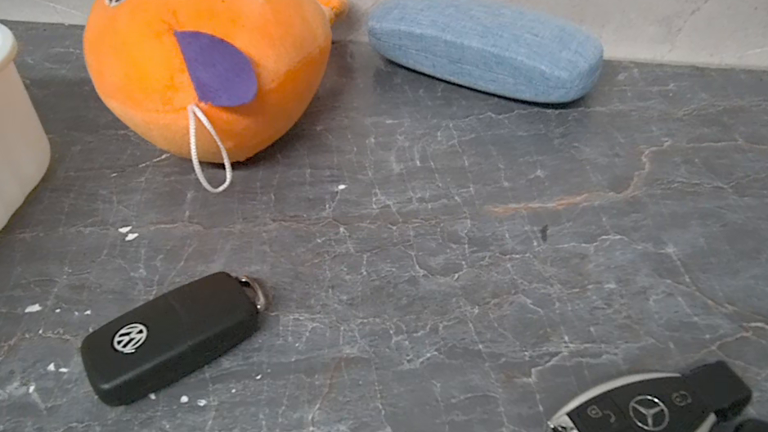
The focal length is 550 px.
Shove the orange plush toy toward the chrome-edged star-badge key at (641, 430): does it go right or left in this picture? right
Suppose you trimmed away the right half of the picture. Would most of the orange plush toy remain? yes
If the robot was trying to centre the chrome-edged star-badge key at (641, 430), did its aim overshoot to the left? yes
